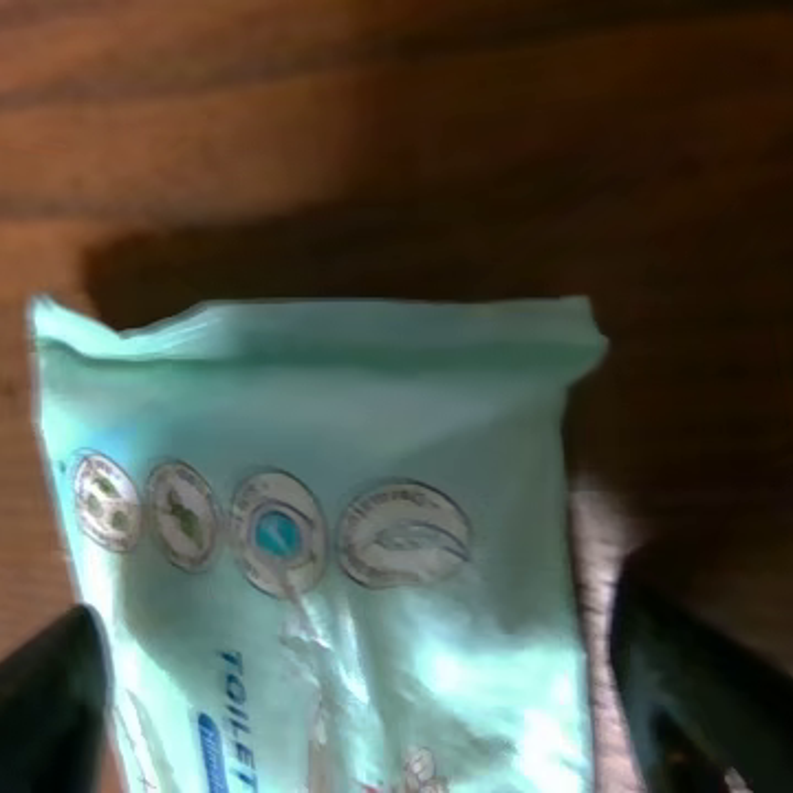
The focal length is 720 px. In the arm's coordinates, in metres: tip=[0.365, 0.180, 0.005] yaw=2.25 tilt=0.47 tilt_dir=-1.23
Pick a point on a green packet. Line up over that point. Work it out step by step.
Green packet: pixel (307, 450)
Going straight down, the gripper lands at: (340, 655)
Offset right in the image ≈ -0.004 m
Offset up in the image ≈ 0.028 m
Image right, in the arm's axes = (cos(yaw), sin(yaw)) = (cos(2.25), sin(2.25)) = (-0.628, 0.778)
Image up, in the arm's axes = (-sin(yaw), cos(yaw)) = (-0.778, -0.628)
Move = offset right * image right + offset up * image up = -0.004 * (-0.628, 0.778) + 0.028 * (-0.778, -0.628) = (-0.019, -0.021) m
New position = tip + move = (0.365, 0.180) + (-0.019, -0.021) = (0.346, 0.159) m
Length of the move = sqrt((-0.019)^2 + (-0.021)^2) = 0.028 m
Lined up already (within 0.02 m)? 0.028 >= 0.02, so no
